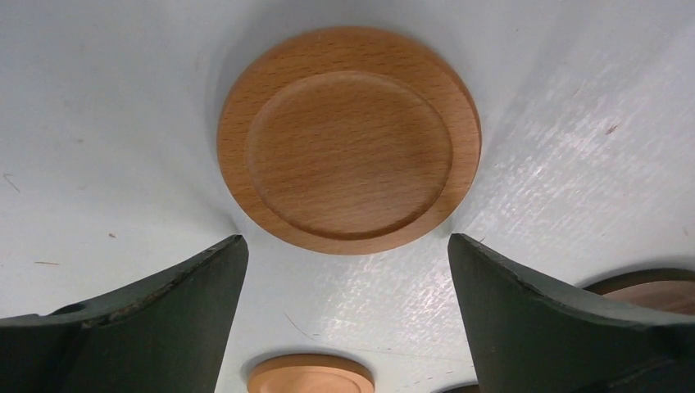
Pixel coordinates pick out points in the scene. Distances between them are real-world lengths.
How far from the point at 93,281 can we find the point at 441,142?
0.180 metres

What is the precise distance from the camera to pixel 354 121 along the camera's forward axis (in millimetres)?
113

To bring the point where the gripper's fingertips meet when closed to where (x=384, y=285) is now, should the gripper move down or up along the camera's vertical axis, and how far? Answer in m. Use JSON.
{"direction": "down", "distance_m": 0.026}

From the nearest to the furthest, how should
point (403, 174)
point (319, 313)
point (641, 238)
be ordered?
1. point (403, 174)
2. point (641, 238)
3. point (319, 313)

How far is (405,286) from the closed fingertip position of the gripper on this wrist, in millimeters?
50

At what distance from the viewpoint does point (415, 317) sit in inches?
7.83

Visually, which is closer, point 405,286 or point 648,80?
point 648,80

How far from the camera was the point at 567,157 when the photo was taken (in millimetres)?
128

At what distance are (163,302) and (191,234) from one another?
0.248 ft

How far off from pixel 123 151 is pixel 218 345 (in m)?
0.076

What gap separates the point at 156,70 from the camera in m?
0.106

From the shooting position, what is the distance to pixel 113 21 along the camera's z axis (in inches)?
3.83

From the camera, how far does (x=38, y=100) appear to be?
0.369ft

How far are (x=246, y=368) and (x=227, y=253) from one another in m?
0.156

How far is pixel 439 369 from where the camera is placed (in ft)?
0.804

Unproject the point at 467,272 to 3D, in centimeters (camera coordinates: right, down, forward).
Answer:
(4.2, 2.7, 12.5)

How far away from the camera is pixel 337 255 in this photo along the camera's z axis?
6.44 inches

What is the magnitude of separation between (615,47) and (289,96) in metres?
0.097

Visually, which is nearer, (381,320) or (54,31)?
(54,31)

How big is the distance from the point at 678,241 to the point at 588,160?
0.076 meters

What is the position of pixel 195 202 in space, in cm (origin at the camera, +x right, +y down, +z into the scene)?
(-6.2, 0.2, 14.2)

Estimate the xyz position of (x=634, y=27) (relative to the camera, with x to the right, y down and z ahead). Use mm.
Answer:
(81, -48, 99)

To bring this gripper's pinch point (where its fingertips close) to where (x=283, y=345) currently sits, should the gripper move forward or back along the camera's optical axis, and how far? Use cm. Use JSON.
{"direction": "forward", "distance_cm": 7.1}

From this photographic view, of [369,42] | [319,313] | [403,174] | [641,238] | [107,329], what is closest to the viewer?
[107,329]

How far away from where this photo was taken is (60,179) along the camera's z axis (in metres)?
0.134

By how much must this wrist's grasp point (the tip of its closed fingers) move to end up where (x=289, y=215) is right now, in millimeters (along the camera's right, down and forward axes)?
(-22, -12, -10)

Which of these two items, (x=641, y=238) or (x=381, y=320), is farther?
(x=381, y=320)
